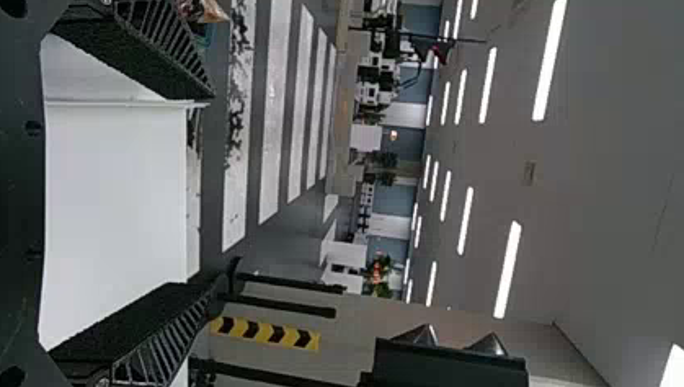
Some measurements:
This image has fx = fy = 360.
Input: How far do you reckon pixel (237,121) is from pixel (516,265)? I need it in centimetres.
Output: Somewhere around 332.8 centimetres.
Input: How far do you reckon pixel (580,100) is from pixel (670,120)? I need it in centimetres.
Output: Somewhere around 108.4 centimetres.
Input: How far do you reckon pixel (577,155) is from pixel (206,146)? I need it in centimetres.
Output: Somewhere around 294.2 centimetres.
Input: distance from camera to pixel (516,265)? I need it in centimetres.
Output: That's 396.1 centimetres.
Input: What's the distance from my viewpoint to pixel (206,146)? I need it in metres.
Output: Roughly 2.204 metres from the viewpoint.
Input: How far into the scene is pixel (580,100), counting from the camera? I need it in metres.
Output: It's about 3.050 metres away.
